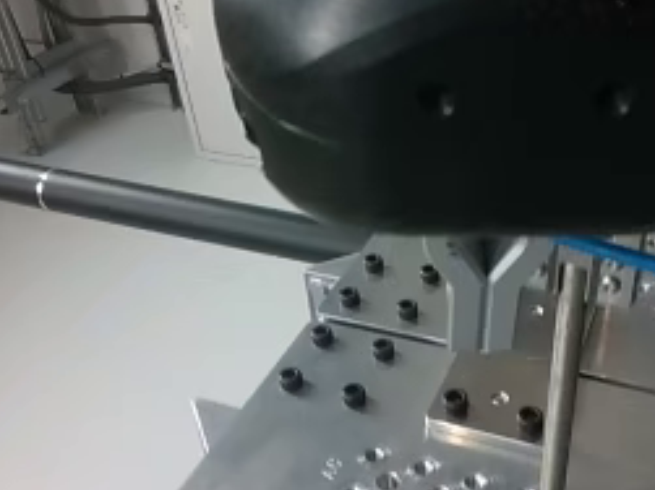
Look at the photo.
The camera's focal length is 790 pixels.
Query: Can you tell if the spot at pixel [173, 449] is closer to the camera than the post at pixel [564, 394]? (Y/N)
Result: N
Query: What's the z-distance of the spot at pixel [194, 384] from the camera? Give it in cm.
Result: Approximately 142.1 cm
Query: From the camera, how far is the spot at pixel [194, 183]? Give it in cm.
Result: Approximately 196.0 cm
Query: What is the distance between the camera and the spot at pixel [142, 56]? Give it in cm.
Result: Approximately 225.2 cm
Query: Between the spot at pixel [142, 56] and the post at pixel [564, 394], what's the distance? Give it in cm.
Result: Approximately 217.6 cm
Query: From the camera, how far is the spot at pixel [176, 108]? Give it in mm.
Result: Approximately 2310 mm
